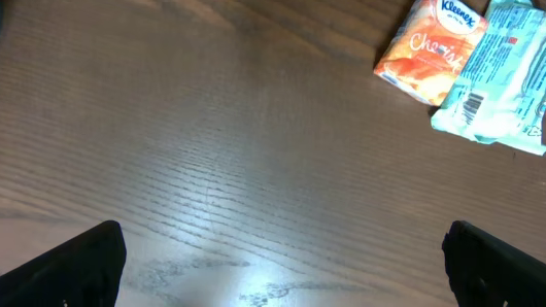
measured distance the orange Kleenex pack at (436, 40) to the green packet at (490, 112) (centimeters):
6.9
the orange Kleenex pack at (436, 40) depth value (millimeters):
241
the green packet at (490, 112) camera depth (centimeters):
24.8
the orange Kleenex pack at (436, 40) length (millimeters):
75
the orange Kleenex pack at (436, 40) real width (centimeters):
5.3
